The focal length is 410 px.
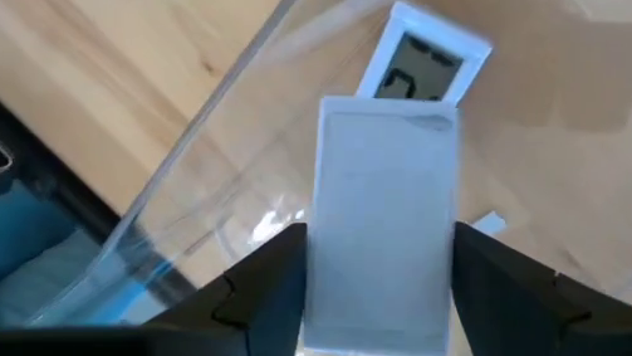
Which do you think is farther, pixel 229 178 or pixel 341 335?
pixel 229 178

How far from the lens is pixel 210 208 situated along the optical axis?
0.229 metres

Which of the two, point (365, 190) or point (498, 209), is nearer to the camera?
point (365, 190)

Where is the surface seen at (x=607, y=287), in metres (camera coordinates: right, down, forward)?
(0.125, 0.047, 0.167)

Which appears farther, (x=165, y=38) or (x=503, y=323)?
(x=165, y=38)

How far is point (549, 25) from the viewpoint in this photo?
0.442 feet

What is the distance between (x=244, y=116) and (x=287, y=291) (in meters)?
0.129

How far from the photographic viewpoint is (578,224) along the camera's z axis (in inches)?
6.30

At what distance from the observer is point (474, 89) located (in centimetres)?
15.2

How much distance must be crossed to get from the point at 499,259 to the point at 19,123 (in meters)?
0.281

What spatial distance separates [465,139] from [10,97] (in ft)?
0.839

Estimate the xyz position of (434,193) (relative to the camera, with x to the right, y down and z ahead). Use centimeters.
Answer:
(2.8, 0.4, 9.6)

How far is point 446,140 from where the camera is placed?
97 millimetres

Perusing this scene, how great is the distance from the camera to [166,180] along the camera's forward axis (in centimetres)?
23.2

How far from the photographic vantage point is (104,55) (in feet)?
0.687

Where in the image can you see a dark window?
[424,63]

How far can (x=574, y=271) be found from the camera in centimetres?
16.9

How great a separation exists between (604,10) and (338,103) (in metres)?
0.101
